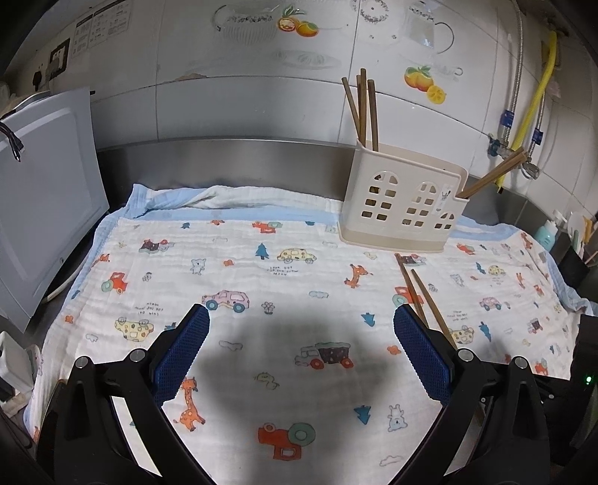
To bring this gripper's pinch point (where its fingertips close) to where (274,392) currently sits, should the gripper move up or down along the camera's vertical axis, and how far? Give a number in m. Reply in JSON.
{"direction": "down", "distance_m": 0.093}

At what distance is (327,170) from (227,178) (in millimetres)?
172

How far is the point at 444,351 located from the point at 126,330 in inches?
10.43

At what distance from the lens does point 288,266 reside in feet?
0.937

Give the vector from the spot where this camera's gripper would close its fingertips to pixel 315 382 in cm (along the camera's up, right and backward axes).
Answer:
(-8.9, 1.2, -4.4)

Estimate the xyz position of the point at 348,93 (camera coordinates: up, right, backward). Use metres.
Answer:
(0.195, 0.062, -0.254)

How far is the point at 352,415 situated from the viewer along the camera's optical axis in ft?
0.494

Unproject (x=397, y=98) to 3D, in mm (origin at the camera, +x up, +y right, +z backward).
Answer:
(255, 172, -327)

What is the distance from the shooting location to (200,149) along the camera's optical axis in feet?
1.098

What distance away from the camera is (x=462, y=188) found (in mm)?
307

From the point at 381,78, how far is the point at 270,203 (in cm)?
29.3

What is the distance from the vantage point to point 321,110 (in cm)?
34.0

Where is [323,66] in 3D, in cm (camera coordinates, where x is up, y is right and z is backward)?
(28.2, 3.5, -29.1)

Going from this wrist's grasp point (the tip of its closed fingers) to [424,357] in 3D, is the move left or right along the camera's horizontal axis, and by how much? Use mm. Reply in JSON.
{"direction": "right", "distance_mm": 50}

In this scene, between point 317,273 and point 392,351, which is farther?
point 317,273

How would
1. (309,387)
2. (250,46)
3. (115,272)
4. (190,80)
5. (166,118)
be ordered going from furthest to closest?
(166,118) > (190,80) > (250,46) > (115,272) > (309,387)

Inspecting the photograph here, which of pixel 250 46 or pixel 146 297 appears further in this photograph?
pixel 250 46

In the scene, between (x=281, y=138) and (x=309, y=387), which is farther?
(x=281, y=138)

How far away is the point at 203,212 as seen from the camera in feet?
1.165

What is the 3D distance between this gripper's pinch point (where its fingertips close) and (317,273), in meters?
0.153

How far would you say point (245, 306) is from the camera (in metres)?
0.230

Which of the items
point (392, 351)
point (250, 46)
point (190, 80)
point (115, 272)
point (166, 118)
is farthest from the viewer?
point (166, 118)

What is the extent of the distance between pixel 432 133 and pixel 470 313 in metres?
0.338

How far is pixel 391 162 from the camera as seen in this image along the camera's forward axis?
0.254m

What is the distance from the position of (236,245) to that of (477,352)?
0.347m

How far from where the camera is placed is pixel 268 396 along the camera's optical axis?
6.28 inches

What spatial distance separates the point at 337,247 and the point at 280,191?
0.138m
